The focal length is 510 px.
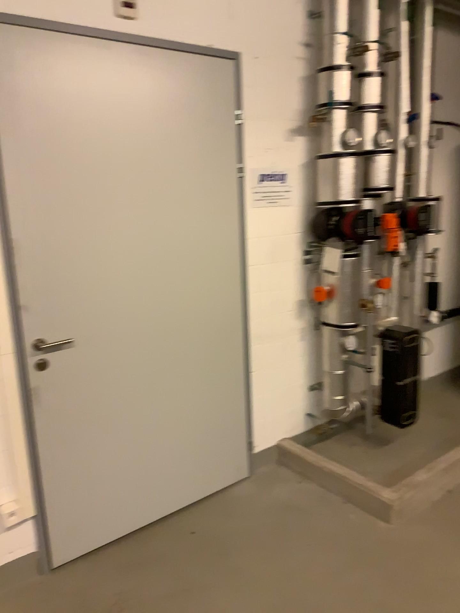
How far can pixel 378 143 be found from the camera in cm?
304

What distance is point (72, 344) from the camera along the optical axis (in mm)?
2148

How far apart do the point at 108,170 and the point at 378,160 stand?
5.10 feet

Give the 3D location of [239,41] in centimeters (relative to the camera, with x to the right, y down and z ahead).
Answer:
(5, -127, 250)

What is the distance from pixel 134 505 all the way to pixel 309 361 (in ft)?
4.33

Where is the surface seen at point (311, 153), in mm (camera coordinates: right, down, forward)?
(470, -834, 2906)

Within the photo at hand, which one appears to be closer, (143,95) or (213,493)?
(143,95)

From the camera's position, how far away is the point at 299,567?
2.19m

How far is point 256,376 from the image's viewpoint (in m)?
2.87

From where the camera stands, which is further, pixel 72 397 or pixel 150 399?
pixel 150 399

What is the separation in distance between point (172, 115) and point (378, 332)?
5.69 ft

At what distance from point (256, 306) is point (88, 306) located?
0.97 meters

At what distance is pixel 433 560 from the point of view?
2.19 metres

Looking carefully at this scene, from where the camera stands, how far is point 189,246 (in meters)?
2.46

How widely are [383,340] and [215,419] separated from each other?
3.63 feet

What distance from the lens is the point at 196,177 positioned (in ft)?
7.99

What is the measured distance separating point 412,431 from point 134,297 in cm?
217

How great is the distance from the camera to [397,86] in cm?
301

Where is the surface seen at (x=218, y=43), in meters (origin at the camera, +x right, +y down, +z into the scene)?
(-0.05, -1.22, 2.42)

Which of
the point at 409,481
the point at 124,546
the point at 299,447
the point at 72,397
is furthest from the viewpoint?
the point at 299,447

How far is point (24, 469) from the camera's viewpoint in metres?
2.10

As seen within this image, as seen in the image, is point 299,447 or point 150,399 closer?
point 150,399

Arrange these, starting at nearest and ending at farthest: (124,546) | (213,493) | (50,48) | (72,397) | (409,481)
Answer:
(50,48) → (72,397) → (124,546) → (409,481) → (213,493)
